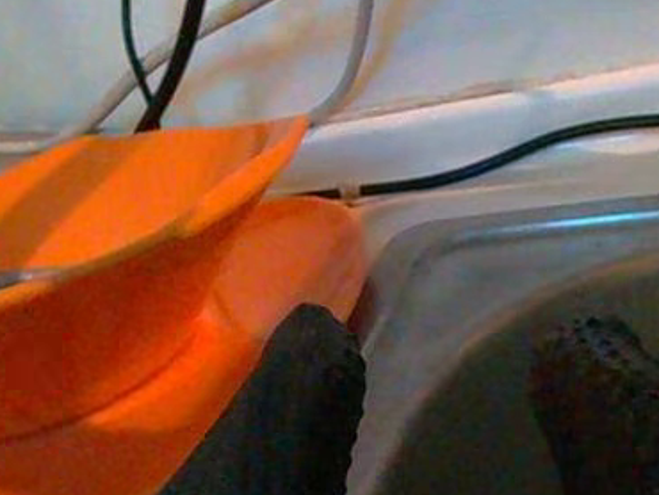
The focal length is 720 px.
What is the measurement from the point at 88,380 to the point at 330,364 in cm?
13.4

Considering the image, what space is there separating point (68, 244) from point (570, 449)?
263 mm

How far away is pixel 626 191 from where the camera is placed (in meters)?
0.282

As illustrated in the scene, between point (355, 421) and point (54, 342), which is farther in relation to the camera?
point (54, 342)

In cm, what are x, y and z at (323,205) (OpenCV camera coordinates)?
(-0.2, -1.8, 31.8)

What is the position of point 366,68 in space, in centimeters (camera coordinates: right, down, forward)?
(1.8, -8.7, 35.4)

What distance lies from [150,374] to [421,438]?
0.293 ft

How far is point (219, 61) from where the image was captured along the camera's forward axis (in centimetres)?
37.3

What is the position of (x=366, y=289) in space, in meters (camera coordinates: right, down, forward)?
(0.014, 0.016, 0.262)

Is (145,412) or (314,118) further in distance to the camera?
(314,118)

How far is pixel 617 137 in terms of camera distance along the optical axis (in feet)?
1.023

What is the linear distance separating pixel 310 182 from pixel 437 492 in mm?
215

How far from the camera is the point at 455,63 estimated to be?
13.34 inches

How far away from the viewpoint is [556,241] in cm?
25.8

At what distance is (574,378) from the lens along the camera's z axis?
0.276ft

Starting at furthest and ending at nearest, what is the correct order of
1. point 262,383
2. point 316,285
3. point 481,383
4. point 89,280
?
point 316,285 → point 481,383 → point 89,280 → point 262,383

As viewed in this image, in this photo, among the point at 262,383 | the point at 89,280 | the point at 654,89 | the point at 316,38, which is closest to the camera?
the point at 262,383

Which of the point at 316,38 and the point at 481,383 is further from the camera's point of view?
the point at 316,38

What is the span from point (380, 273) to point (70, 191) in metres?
0.139

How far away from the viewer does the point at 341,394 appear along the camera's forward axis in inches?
3.34

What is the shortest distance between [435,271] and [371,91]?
131mm

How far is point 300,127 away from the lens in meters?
0.234

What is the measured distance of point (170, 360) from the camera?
0.755 ft
